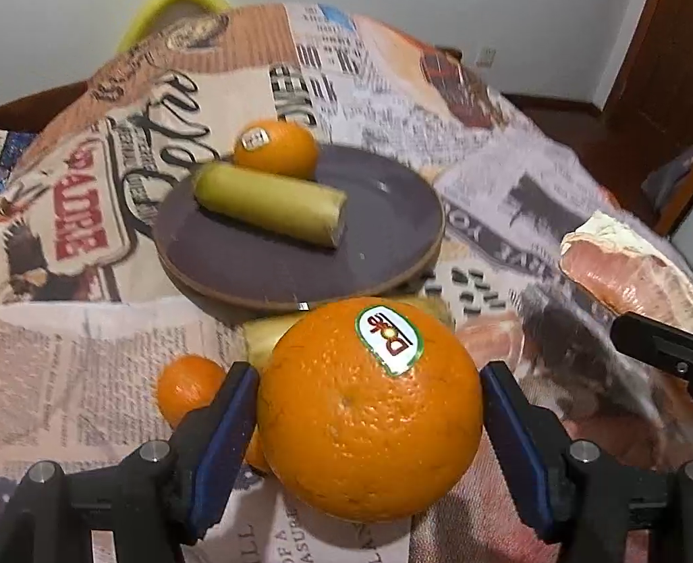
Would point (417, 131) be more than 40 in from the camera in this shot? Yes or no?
no
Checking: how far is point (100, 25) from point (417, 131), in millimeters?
Measured point to point, point (100, 25) and point (417, 131) are 1279 mm apart.
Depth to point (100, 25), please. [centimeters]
From the viewpoint of this photo, point (100, 25) is 100.1 cm away.
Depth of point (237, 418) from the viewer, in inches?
The range from the camera to point (237, 418) is 3.8 in.
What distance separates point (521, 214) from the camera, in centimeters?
Point (521, 214) appears at a camera distance of 31.0 cm.
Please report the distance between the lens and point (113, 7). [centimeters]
The distance from the camera to point (113, 7) is 97.3 cm.
